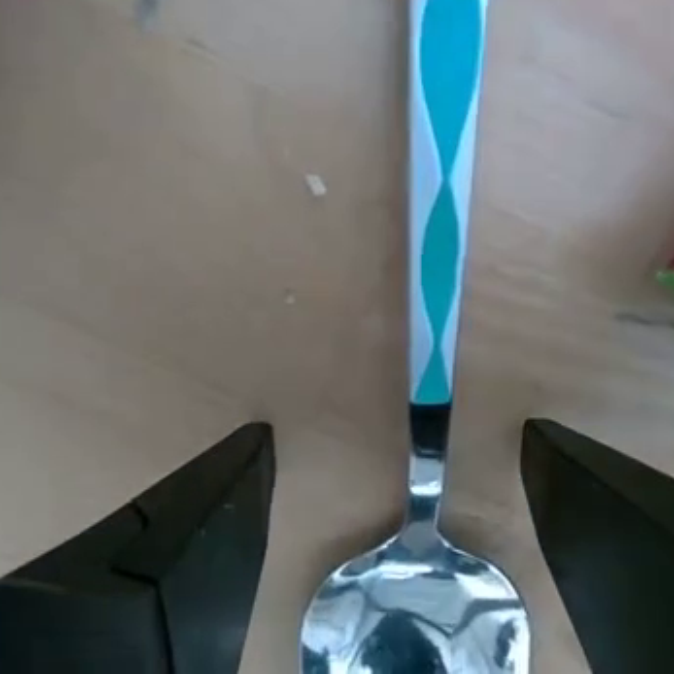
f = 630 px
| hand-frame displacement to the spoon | 0.5 cm right, 3.1 cm down, 0.8 cm back. |
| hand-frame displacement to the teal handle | 0.6 cm right, 3.9 cm up, 0.2 cm back. |
